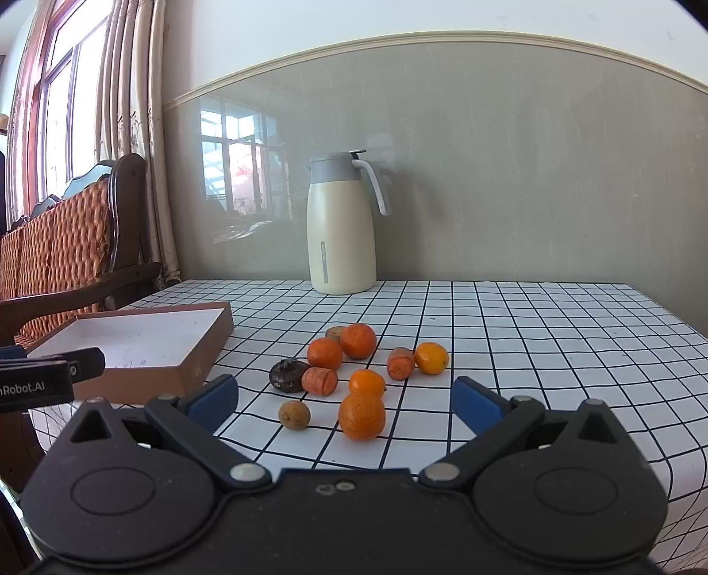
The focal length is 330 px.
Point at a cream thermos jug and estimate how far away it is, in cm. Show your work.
Location: (340, 226)
Edges: (348, 152), (348, 293)
Span in pixels = 293 − 152 = 141 px
Actual span ≈ 26.9 cm
Distance from the camera = focal length × actual span ÷ span in pixels = 330 × 26.9 ÷ 141 = 63.0 cm
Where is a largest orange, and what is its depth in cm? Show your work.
Location: (362, 414)
Edges: (362, 392), (362, 440)
Span in pixels = 440 − 392 = 48 px
Actual span ≈ 3.8 cm
Distance from the camera = focal length × actual span ÷ span in pixels = 330 × 3.8 ÷ 48 = 26.1 cm
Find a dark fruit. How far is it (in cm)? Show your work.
Location: (286, 374)
Edges: (283, 391), (292, 358)
Span in pixels = √((292 − 283)² + (391 − 358)²) = 34 px
Actual span ≈ 3.4 cm
Distance from the camera = focal length × actual span ÷ span in pixels = 330 × 3.4 ÷ 34 = 33.0 cm
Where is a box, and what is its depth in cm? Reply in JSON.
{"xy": [155, 350], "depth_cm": 42.2}
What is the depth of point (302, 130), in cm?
69.3
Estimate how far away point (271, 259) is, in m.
0.814
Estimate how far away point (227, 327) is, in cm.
46.7
